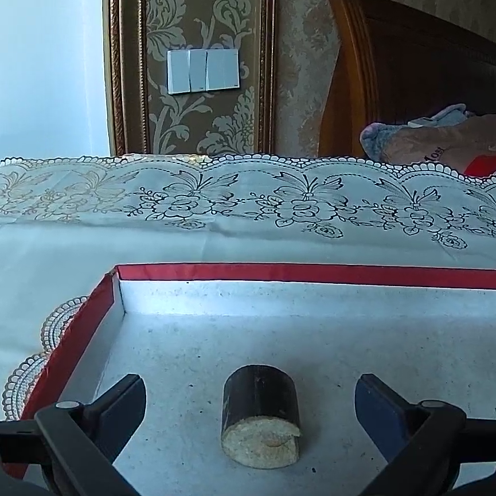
In reality, the dark cut cylinder is 0.031 metres wide.
The camera is separated from the dark cut cylinder by 0.159 metres.
